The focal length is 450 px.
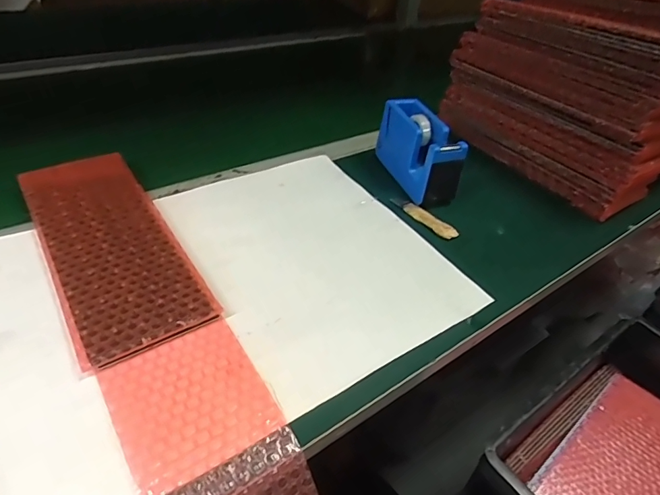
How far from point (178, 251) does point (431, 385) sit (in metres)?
0.600

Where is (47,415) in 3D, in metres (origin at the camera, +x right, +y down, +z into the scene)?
(-0.188, 0.112, 0.309)

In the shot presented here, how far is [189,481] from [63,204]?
0.318 meters

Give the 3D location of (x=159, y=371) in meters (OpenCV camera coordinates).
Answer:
(-0.125, 0.091, 0.335)

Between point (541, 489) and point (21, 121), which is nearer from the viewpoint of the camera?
point (541, 489)

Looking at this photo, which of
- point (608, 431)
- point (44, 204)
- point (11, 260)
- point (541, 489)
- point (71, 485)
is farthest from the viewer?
point (608, 431)

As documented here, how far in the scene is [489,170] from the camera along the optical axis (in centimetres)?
60.7

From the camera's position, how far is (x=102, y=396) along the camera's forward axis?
1.037 feet

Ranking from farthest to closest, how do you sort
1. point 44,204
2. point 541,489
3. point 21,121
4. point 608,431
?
point 21,121, point 608,431, point 541,489, point 44,204

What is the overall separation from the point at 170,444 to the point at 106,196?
28.8 centimetres

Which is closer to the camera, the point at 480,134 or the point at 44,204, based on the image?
the point at 44,204

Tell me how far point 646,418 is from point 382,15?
3.492 feet

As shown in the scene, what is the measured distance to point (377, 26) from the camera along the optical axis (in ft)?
3.891

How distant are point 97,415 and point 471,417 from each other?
681 mm

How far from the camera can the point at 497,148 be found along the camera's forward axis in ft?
2.039

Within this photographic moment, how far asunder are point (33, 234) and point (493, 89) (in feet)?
1.884

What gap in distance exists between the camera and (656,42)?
0.440 metres

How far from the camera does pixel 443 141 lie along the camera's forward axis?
514mm

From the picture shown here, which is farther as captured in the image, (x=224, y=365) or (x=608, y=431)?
(x=608, y=431)

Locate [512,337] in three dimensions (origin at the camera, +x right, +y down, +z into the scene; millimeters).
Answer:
(334, 164, 801)

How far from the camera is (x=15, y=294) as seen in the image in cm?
38.1

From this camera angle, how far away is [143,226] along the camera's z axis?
443 millimetres

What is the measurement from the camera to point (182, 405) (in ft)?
1.031
